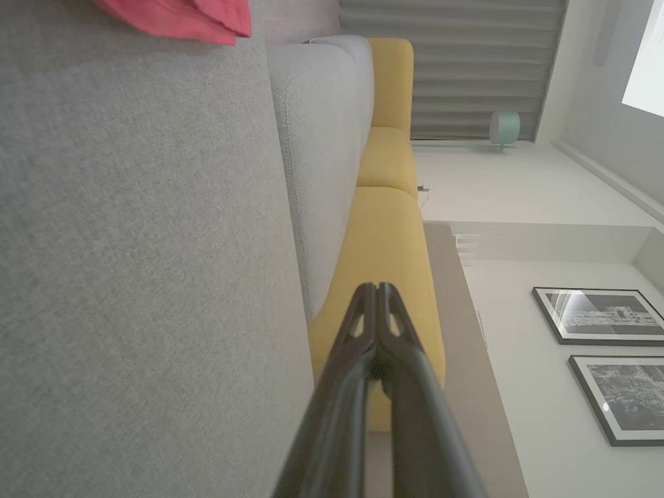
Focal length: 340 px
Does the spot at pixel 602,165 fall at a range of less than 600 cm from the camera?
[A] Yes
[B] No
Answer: A
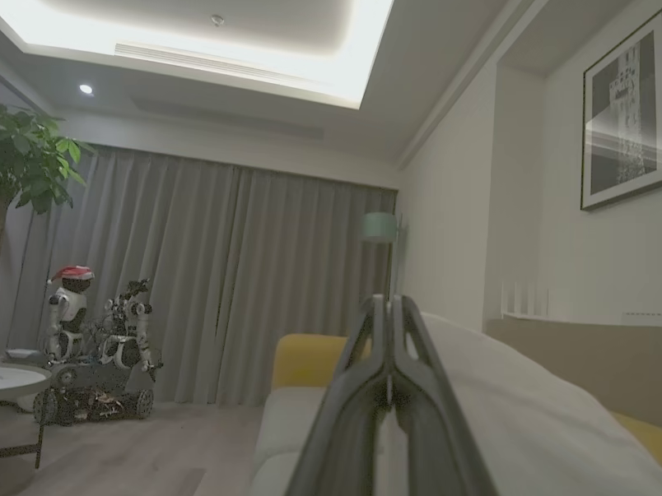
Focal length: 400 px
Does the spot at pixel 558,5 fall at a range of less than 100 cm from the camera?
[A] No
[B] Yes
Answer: A
